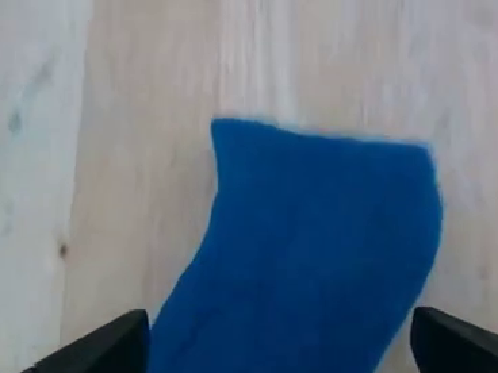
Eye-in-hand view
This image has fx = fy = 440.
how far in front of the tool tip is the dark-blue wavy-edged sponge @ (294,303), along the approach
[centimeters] 1.9 centimeters
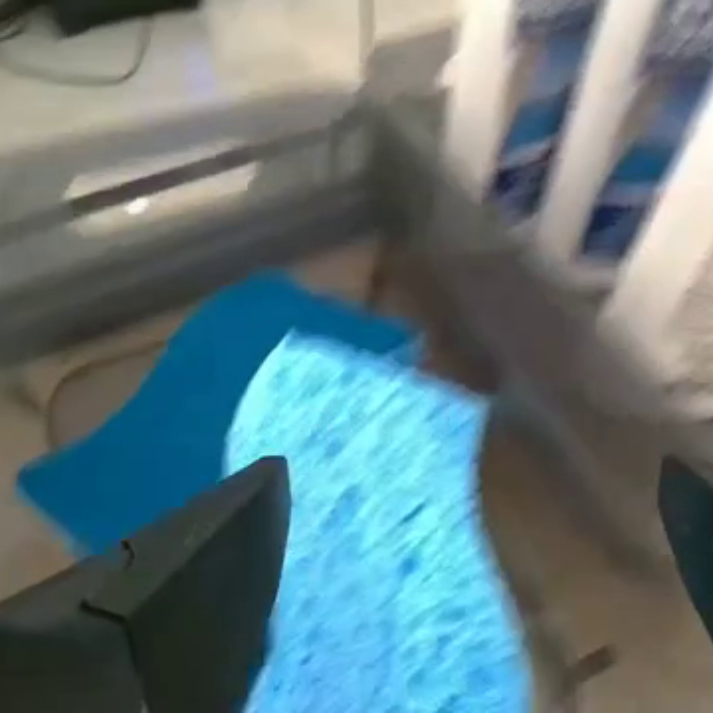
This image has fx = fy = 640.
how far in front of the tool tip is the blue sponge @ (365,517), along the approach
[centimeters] 3.9 centimeters
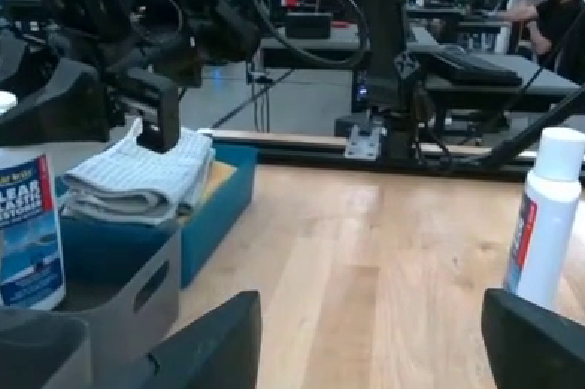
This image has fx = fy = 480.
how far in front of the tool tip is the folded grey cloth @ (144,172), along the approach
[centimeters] 38.3 centimeters
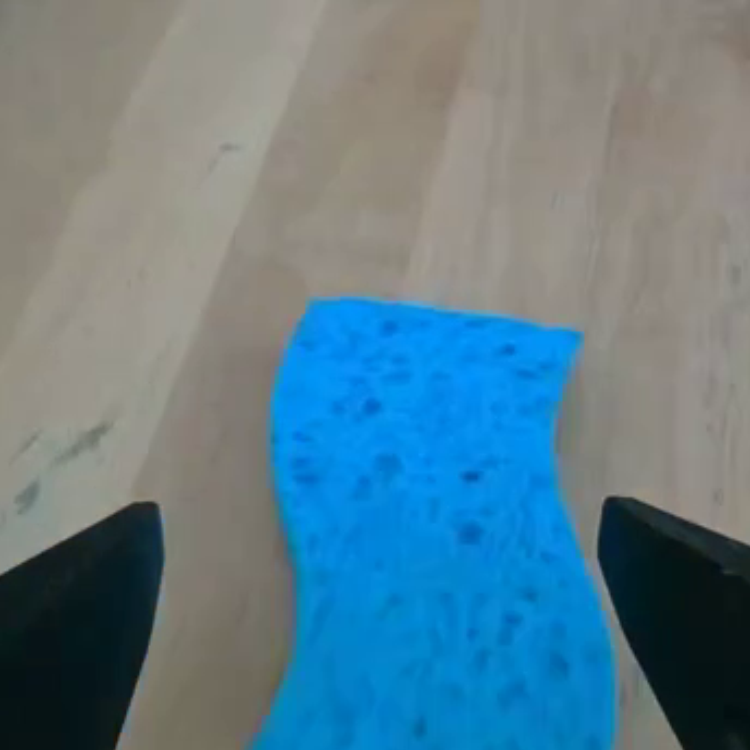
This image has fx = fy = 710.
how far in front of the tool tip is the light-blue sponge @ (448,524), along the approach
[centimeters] 4.0 centimeters
